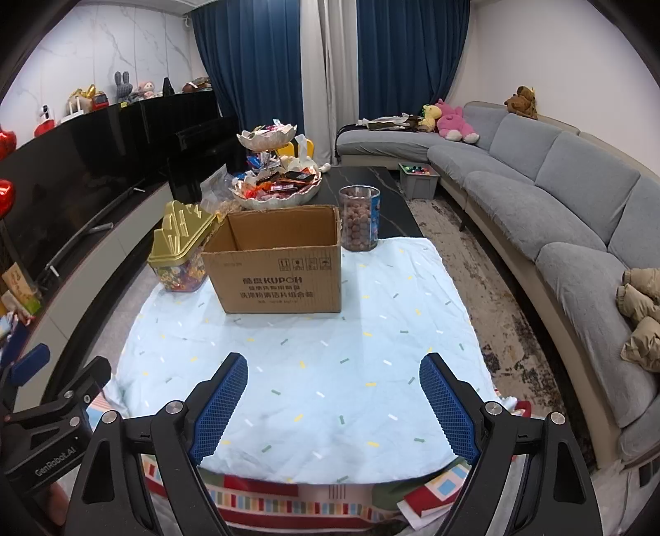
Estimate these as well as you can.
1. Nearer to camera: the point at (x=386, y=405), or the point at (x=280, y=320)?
the point at (x=386, y=405)
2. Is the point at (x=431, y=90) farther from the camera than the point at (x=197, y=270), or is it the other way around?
the point at (x=431, y=90)
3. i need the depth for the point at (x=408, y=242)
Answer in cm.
approximately 63.1 centimeters
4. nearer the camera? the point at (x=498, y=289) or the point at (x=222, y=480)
the point at (x=222, y=480)
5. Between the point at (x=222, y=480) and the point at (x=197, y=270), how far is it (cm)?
approximately 45.3 centimeters
